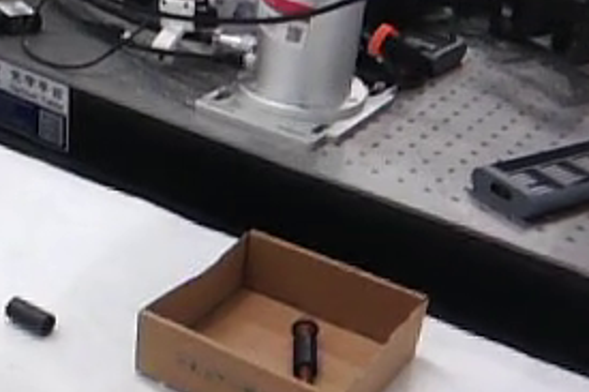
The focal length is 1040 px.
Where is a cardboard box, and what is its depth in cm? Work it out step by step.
Position in the image: (189, 343)
Edges: (166, 294), (390, 379)
Span in the image = sqrt((390 - 166)**2 + (379 - 294)**2) = 240 px
Actual span ~ 16.6 cm
Depth = focal length * actual span / span in the image = 1040 * 16.6 / 240 = 71.9 cm
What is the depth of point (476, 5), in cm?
118.2
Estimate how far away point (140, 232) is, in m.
0.870
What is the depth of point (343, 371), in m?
0.745
